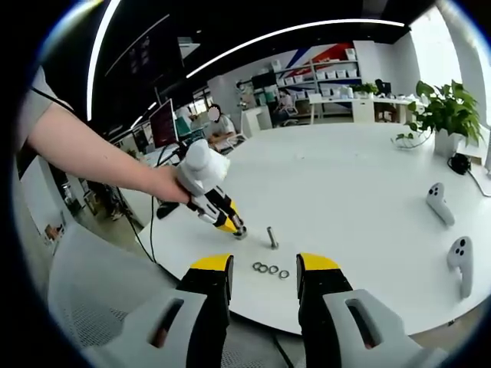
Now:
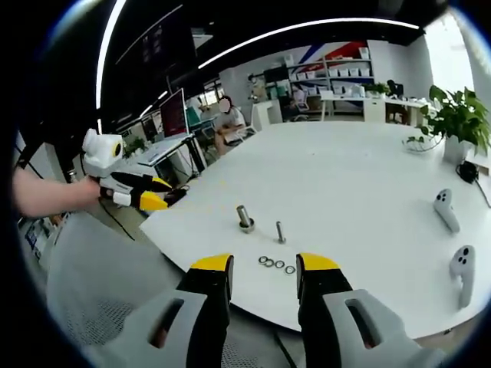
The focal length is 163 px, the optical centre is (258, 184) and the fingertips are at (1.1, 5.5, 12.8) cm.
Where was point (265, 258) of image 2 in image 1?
[258, 264]
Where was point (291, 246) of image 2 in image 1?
[284, 251]
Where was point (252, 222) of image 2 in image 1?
[245, 229]
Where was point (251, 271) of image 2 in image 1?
[245, 278]
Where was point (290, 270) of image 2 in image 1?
[284, 274]
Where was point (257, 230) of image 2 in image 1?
[249, 237]
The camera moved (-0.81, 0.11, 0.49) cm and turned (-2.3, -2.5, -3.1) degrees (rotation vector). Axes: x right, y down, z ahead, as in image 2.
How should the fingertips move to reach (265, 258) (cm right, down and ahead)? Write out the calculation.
In image 1: (258, 264)
Lens distortion: small
Corrected for the turn = (258, 264) rotated by (2.3, 2.5, 3.1) degrees = (261, 256)
Parallax in x = 261 - 265 = -4 px, too small to triangulate
Depth ~ 29.6 cm
Right of the camera ~ 1.3 cm
Down from the camera ~ 14.7 cm
From the fingertips = (right, down, depth) - fingertips = (1.3, 14.7, 29.6) - (1.1, 5.5, 12.8) = (0.2, 9.2, 16.8) cm
Between the fingers? no
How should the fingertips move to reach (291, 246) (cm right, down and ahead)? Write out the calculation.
In image 1: (284, 251)
Lens distortion: small
Corrected for the turn = (284, 251) rotated by (2.3, 2.5, 3.1) degrees = (287, 245)
Parallax in x = 287 - 291 = -4 px, too small to triangulate
Depth ~ 30.6 cm
Right of the camera ~ 6.8 cm
Down from the camera ~ 12.6 cm
From the fingertips = (right, down, depth) - fingertips = (6.8, 12.6, 30.6) - (1.1, 5.5, 12.8) = (5.7, 7.1, 17.8) cm
Between the fingers? no
